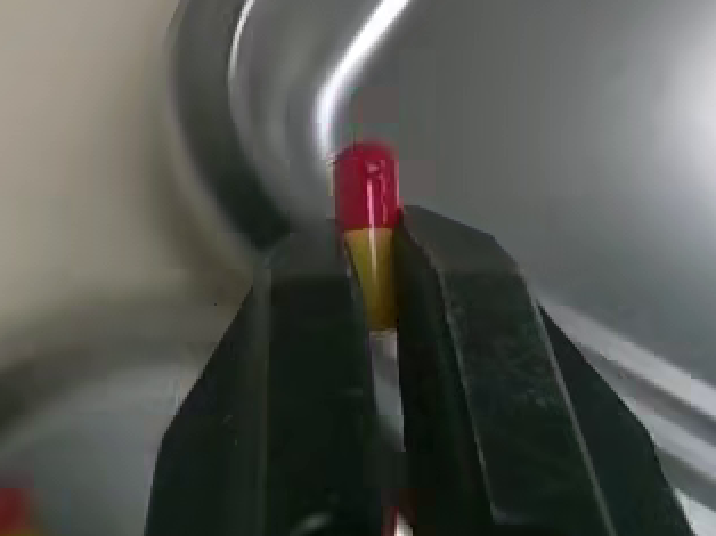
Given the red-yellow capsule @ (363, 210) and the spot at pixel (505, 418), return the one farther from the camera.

the red-yellow capsule @ (363, 210)

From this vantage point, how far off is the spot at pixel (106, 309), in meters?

0.134 meters

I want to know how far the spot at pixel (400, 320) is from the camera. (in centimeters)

9.0 centimeters

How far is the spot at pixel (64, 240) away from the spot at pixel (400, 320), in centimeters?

7.5 centimeters

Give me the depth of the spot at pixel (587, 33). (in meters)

0.176 meters

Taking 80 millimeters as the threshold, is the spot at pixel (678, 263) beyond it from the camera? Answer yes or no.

yes

